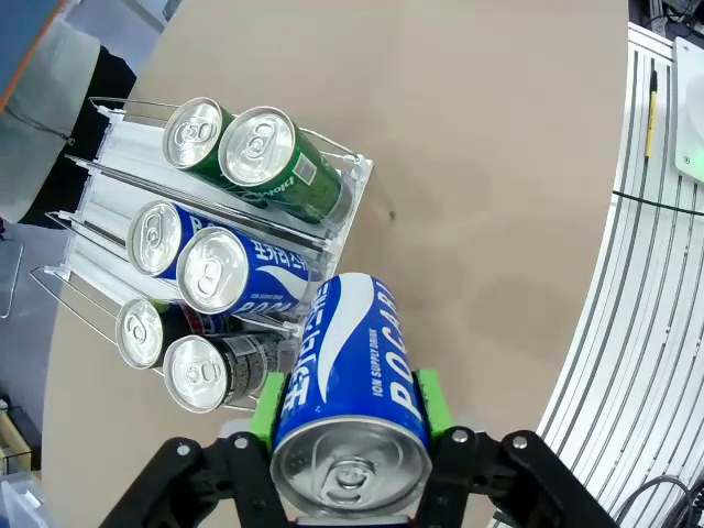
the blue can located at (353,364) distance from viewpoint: 12.3 centimeters.
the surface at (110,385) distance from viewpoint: 41.3 centimeters.
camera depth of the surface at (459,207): 33.7 centimeters.
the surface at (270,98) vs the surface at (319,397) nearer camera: The surface at (319,397).
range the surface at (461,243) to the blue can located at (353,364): 23.6 centimeters.
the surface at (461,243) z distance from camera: 33.3 centimeters.
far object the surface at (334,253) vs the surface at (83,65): The surface at (83,65).
